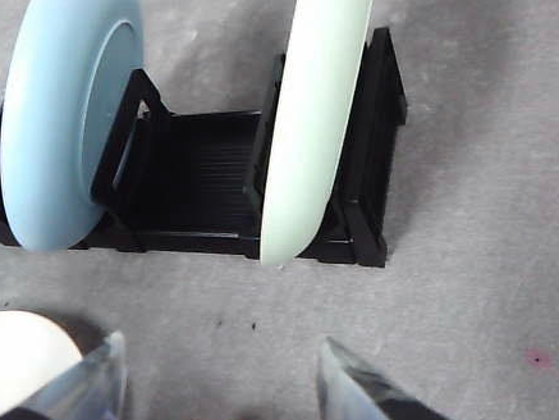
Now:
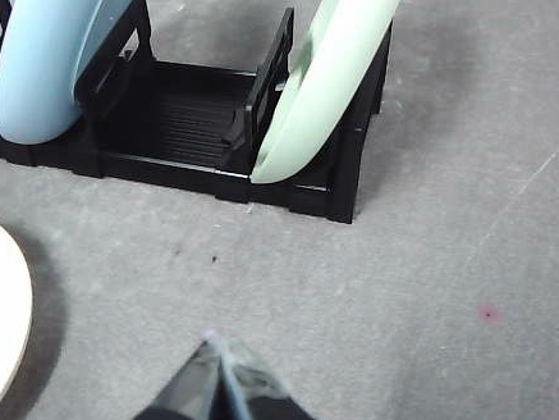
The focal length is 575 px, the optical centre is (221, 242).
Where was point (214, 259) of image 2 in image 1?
[253, 326]
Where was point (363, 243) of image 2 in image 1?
[398, 289]
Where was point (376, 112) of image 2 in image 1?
[402, 124]
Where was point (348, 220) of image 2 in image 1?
[380, 264]
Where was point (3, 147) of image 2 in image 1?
hidden
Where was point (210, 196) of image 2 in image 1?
[242, 257]
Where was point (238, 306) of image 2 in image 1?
[281, 376]
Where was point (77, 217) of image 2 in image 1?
[128, 297]
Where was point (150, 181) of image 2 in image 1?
[186, 249]
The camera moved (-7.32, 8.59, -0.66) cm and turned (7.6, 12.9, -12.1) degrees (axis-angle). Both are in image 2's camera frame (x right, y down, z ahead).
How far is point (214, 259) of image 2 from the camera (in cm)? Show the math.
Same point in image 1: (253, 326)
Lens distortion: small
With the camera's turn undone = (253, 326) rotated by (-7.6, -12.9, 12.1) degrees = (95, 399)
Shift in y = 399 - 259 = 140 px
Pixels from centre = 399 - 242 = 157 px
Depth = (focal length · move down - pixels from centre · move ahead) / shift = (575 · 8.59 - 157 · (-0.66)) / 140 = (4939.25 - (-103.62)) / 140 = 5042.87 / 140 = 36.0 cm
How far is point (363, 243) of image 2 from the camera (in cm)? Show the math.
Same point in image 1: (398, 289)
Lens distortion: small
With the camera's turn undone = (398, 289) rotated by (-7.6, -12.9, 12.1) degrees = (245, 386)
Shift in y = 386 - 243 = 143 px
Pixels from centre = 386 - 242 = 144 px
Depth = (focal length · move down - pixels from centre · move ahead) / shift = (575 · 8.59 - 144 · (-0.66)) / 143 = (4939.25 - (-95.04)) / 143 = 5034.29 / 143 = 35.2 cm
